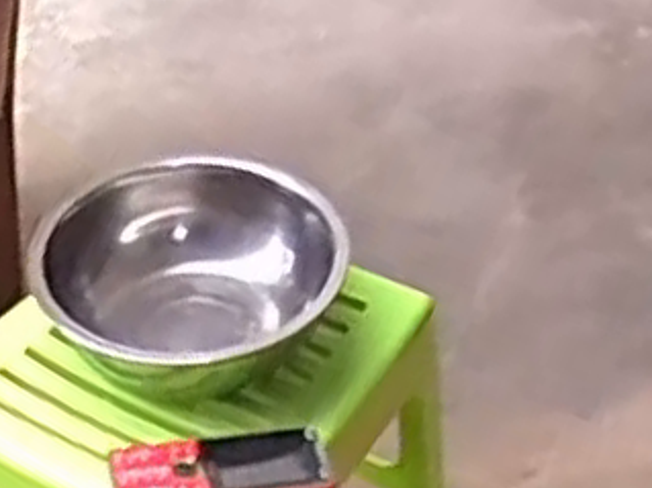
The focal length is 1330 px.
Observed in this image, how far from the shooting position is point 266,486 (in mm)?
772

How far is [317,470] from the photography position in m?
0.789

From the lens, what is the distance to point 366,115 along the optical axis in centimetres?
150.5

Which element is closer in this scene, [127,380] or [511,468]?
[127,380]

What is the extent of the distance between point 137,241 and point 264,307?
9.8cm

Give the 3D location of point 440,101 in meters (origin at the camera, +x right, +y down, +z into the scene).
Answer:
(0.134, -0.168, 1.556)

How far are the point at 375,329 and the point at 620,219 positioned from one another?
545 mm

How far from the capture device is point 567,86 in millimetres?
1593

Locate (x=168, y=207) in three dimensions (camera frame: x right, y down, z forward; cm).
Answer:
(-10.7, -2.5, 89.8)

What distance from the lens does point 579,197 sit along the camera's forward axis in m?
1.368

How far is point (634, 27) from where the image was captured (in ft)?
5.146

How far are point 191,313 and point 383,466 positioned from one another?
23.7cm

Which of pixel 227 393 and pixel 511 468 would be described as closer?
pixel 227 393

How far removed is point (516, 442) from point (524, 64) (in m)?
0.580

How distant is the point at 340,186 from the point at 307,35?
0.200m

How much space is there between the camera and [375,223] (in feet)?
4.884

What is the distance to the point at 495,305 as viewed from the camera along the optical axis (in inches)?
50.30

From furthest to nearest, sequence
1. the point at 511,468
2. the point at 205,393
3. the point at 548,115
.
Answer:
the point at 548,115 > the point at 511,468 > the point at 205,393

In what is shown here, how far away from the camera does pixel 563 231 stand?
134.7 centimetres

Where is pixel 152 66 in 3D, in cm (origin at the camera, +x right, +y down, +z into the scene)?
(-20.2, -20.7, 153.1)

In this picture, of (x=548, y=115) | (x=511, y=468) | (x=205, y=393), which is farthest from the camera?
(x=548, y=115)

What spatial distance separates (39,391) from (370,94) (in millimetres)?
766

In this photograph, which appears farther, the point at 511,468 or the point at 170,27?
the point at 170,27
